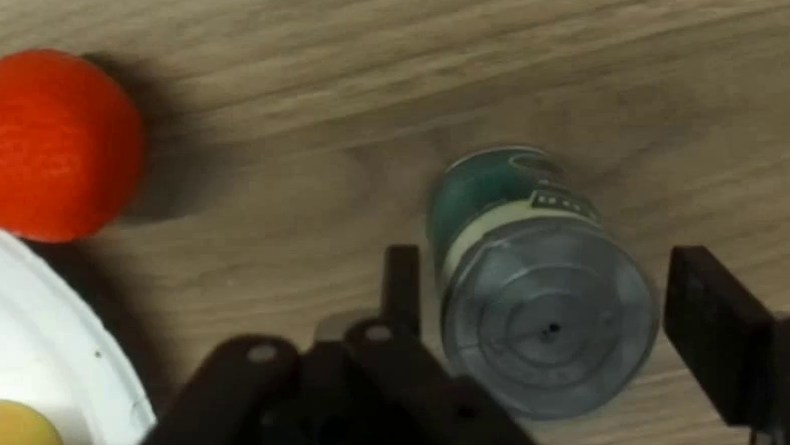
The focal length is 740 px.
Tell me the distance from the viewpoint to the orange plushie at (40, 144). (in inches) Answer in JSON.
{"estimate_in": 6.2}
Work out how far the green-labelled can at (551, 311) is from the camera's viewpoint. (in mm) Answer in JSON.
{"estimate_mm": 149}
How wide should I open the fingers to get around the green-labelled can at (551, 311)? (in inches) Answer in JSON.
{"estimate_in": 1.6}
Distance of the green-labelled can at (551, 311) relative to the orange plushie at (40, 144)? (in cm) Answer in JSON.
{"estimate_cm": 11.2}
